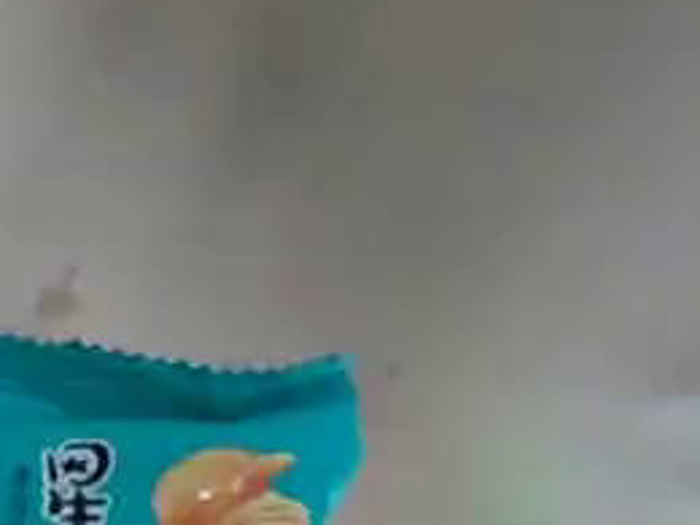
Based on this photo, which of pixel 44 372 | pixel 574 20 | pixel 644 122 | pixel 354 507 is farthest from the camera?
pixel 354 507

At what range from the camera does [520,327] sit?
23.78 inches

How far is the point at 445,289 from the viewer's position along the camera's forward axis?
0.579 metres

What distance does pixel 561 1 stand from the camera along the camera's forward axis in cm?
44.6

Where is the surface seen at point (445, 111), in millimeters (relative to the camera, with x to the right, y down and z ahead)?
(42, -69, 487)

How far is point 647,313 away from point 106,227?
30.0 centimetres

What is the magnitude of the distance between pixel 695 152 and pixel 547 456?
0.267 meters

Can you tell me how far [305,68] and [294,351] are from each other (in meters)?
0.205

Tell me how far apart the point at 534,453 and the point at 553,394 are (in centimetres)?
6.7

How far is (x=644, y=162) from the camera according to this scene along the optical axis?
0.515 meters

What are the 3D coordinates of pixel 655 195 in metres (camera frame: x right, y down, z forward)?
(0.147, -0.033, 0.532)

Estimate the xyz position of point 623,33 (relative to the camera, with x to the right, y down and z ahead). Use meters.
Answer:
(0.114, -0.097, 0.460)

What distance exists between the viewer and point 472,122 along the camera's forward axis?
0.493m

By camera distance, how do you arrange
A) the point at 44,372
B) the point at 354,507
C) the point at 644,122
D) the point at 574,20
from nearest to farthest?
the point at 44,372, the point at 574,20, the point at 644,122, the point at 354,507

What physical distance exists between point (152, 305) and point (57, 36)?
7.23 inches

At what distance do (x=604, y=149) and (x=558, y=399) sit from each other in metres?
0.205

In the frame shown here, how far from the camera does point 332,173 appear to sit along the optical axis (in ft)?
1.682

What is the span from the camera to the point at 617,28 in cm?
45.8

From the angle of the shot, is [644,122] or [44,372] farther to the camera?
[644,122]

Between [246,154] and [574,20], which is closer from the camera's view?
[574,20]

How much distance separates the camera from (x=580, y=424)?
680 mm

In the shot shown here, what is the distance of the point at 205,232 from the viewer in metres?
0.540
